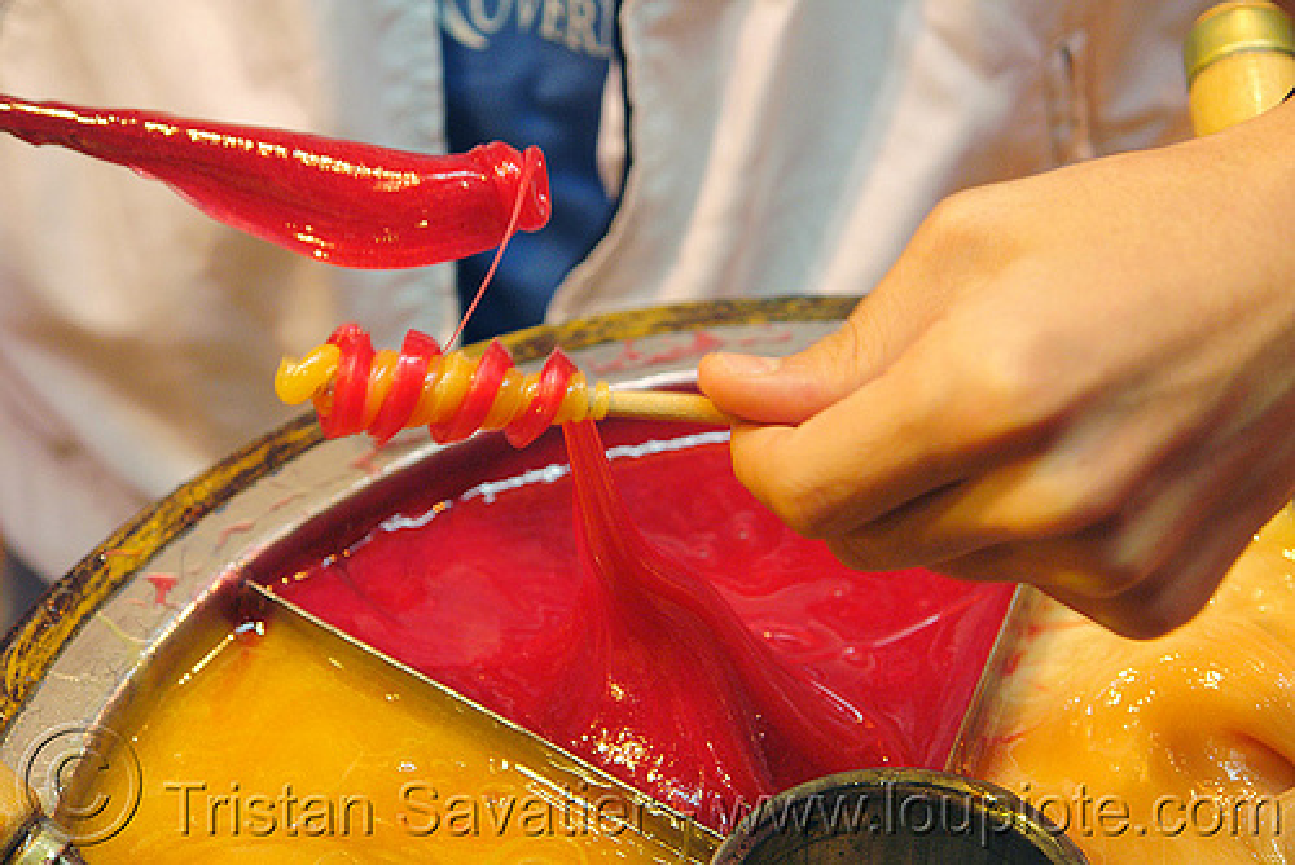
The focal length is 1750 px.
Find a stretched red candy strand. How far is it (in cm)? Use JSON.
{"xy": [698, 661], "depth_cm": 45.1}
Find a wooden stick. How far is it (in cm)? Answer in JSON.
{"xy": [666, 407], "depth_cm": 40.2}
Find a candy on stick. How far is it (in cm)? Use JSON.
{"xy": [457, 392], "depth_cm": 39.0}
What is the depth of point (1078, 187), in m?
0.375
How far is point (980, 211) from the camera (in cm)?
37.7
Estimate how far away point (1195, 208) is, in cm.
37.2
